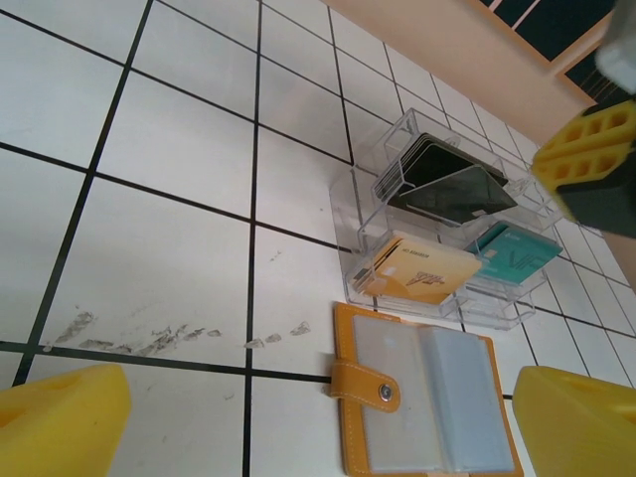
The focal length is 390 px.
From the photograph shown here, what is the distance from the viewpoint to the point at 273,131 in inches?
12.85

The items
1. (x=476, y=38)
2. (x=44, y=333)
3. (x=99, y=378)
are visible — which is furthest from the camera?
(x=476, y=38)

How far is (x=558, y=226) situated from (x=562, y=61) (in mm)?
286

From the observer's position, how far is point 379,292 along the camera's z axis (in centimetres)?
28.5

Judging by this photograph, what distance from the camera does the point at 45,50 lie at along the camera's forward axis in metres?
0.24

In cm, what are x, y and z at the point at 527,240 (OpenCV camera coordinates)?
(17.1, 0.0, 31.7)

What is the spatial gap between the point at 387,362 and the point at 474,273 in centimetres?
10.3

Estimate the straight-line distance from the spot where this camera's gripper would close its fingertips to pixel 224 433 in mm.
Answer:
120

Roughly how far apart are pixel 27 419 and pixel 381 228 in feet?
0.77

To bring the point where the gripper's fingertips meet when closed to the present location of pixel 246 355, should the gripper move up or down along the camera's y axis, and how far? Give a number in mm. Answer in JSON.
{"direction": "down", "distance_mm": 28}

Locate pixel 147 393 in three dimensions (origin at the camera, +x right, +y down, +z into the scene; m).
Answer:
(-0.077, 0.070, 0.178)

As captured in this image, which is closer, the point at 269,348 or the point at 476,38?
the point at 269,348

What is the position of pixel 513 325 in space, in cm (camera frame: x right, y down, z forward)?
(19.3, 8.3, 38.2)

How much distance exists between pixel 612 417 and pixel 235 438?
166mm

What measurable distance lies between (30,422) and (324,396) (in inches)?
7.16

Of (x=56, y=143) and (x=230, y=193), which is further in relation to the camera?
(x=230, y=193)

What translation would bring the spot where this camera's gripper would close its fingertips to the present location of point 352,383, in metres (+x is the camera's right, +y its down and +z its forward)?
(0.019, 0.047, 0.129)

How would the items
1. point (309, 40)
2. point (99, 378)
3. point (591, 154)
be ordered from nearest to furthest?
point (99, 378) → point (591, 154) → point (309, 40)

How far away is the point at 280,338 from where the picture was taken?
232 mm

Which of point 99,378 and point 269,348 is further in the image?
point 269,348

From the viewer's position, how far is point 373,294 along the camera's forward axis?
0.29 metres

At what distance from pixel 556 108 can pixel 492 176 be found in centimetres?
58.6

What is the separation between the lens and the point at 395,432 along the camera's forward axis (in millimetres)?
232

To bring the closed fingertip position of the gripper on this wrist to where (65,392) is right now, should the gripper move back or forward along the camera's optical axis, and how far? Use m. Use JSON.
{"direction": "back", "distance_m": 0.018}

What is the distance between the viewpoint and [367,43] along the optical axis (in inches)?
21.26

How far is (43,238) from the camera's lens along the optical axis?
0.19 m

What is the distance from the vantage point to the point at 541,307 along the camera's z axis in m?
0.43
